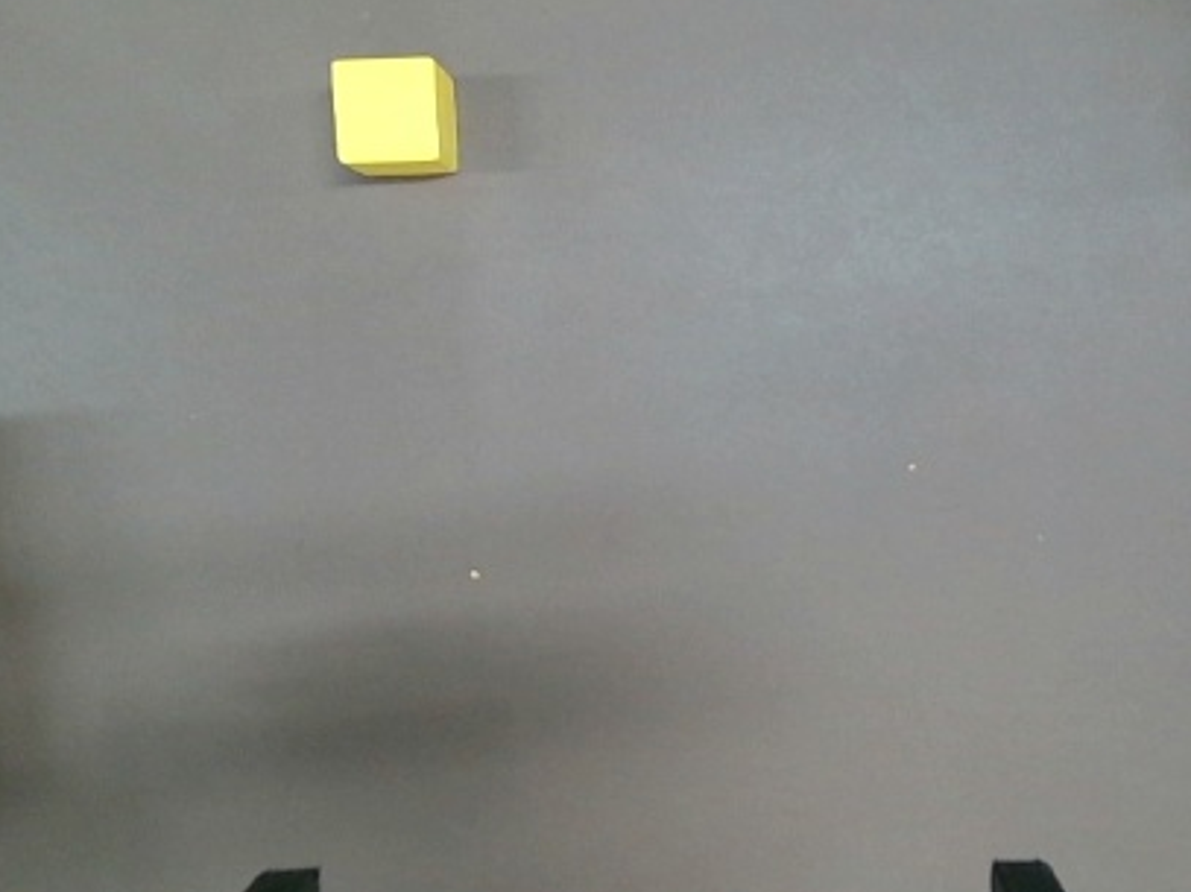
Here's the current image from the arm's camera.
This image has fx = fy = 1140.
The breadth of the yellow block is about 5.6 cm.
